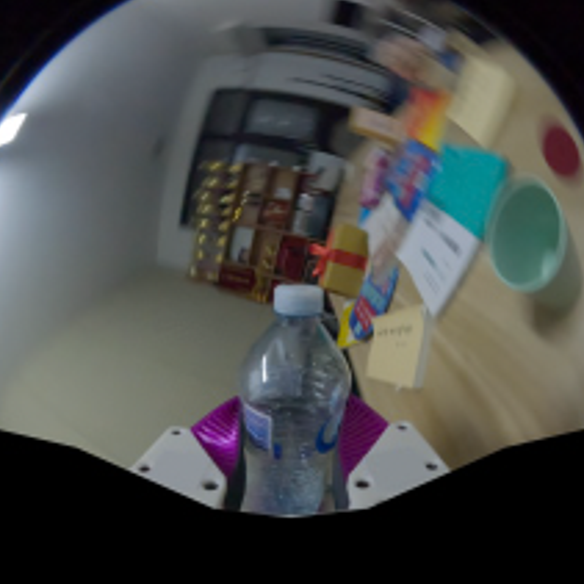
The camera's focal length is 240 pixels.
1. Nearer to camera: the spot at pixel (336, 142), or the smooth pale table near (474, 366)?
That would be the smooth pale table near (474, 366).
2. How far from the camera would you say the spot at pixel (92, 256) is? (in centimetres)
Looks like 199.8 cm.
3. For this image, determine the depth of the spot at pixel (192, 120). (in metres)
It's roughly 2.720 m from the lens.
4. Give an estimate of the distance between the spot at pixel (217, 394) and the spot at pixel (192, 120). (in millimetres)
~3678 mm
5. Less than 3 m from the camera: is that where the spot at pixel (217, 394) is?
yes
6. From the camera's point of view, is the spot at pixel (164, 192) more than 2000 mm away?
yes
